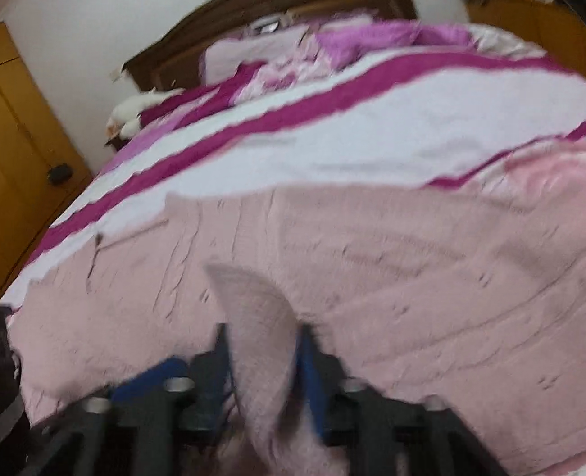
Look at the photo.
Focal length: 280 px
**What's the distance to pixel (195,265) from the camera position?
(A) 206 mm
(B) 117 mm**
A

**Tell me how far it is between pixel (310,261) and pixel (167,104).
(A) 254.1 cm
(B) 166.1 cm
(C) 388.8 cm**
B

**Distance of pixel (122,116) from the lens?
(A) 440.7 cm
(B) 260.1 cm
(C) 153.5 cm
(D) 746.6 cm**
C

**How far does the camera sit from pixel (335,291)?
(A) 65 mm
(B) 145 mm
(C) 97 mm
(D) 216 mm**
B

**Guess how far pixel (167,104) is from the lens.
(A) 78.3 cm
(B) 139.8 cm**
B

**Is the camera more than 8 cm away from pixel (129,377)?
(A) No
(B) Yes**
B

